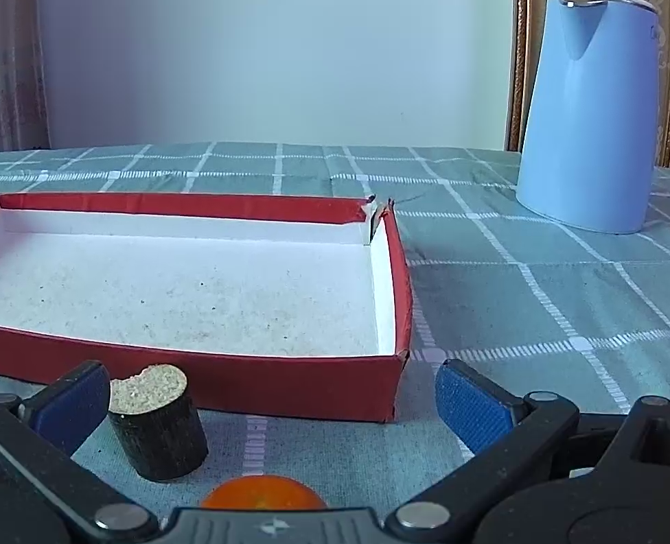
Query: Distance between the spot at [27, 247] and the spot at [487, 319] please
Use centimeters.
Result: distance from the spot at [27, 247] to the spot at [487, 319] is roughly 33.3 cm
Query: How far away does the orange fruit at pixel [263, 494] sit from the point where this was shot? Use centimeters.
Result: The distance between the lens and the orange fruit at pixel [263, 494] is 13.9 cm.
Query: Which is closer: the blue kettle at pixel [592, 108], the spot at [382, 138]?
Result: Of the blue kettle at pixel [592, 108] and the spot at [382, 138], the one in front from the camera's view is the blue kettle at pixel [592, 108].
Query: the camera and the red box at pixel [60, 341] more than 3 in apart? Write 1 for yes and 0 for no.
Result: 1
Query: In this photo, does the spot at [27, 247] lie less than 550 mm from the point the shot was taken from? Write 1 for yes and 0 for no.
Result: 1
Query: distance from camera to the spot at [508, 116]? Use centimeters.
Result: The estimated depth of the spot at [508, 116] from the camera is 95.4 cm.
